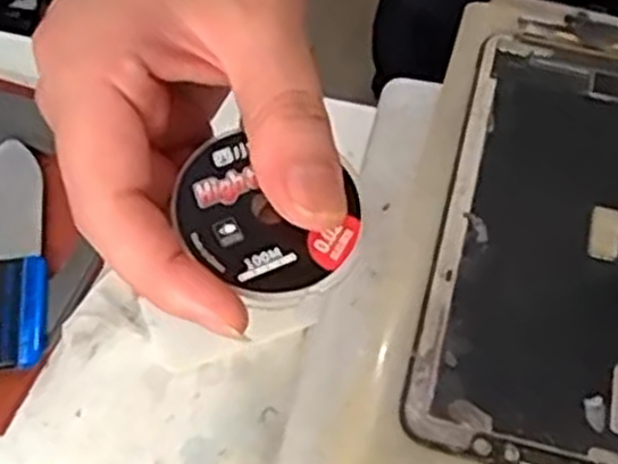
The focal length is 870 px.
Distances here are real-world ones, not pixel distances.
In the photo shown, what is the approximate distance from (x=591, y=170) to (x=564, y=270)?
0.117 feet

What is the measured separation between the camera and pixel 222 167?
22.6 cm

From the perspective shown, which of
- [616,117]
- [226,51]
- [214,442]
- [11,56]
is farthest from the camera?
[11,56]

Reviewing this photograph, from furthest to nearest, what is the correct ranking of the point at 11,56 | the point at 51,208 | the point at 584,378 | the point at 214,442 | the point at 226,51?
the point at 11,56, the point at 51,208, the point at 214,442, the point at 226,51, the point at 584,378

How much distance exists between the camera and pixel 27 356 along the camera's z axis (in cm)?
36.6

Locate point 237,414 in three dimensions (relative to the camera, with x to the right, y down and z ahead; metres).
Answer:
(-0.030, 0.076, 0.364)

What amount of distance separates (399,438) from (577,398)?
0.043m

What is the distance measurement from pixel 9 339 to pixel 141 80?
195mm

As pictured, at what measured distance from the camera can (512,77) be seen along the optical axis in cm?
25.9

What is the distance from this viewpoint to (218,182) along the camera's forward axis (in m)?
0.223

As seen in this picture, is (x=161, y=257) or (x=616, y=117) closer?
(x=161, y=257)

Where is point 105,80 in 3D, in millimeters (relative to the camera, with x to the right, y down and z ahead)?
(-49, -36, 210)

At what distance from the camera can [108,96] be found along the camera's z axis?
0.210 metres

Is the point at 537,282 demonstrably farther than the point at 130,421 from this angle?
No

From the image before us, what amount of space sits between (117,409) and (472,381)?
20.5 cm

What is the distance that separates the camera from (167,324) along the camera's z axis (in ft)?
1.254

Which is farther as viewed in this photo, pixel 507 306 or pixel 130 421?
pixel 130 421

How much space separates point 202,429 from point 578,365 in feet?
0.644

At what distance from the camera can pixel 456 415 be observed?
195 mm

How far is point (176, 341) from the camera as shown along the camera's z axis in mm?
380

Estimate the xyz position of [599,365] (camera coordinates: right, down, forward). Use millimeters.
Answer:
(69, 32, 204)

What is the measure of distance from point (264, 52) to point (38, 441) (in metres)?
0.211

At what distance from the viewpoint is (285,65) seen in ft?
0.729
